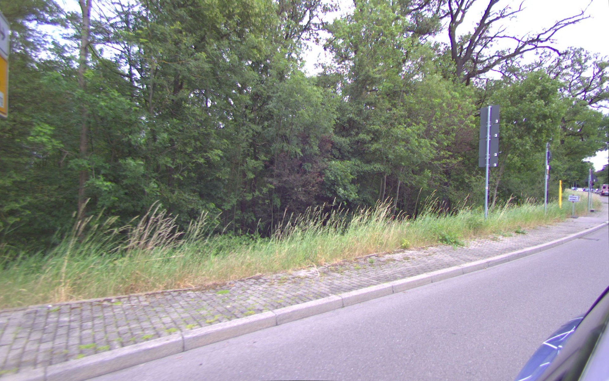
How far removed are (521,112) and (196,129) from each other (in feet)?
61.6

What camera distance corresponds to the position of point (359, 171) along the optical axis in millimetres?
14406

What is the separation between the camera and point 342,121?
14.9 m

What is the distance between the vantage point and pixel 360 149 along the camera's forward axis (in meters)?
14.9

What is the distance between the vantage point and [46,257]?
8090 mm

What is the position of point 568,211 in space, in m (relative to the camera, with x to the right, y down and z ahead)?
(13.40, 1.17, 15.73)

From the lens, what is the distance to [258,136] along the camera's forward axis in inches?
559

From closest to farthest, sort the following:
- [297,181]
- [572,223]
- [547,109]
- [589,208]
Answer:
[297,181] < [572,223] < [547,109] < [589,208]

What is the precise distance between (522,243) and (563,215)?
28.2 feet

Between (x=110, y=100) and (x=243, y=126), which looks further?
(x=243, y=126)

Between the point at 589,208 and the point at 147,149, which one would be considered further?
the point at 589,208

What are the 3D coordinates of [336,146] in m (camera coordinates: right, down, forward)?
(1.70, -1.83, 14.81)

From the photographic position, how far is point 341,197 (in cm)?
1330

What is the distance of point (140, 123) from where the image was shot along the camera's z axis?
8.85m

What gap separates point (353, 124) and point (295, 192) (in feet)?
16.1

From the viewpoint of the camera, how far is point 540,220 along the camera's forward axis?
514 inches

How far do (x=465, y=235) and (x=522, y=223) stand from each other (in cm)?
437

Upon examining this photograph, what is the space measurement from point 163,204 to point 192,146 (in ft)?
7.05

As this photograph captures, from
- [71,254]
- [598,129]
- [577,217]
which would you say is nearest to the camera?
[71,254]

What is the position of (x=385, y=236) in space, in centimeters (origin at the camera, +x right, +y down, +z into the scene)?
(194, 109, 720)

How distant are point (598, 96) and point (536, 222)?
139ft

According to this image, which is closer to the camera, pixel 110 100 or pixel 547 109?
pixel 110 100

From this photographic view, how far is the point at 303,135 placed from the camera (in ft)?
43.3
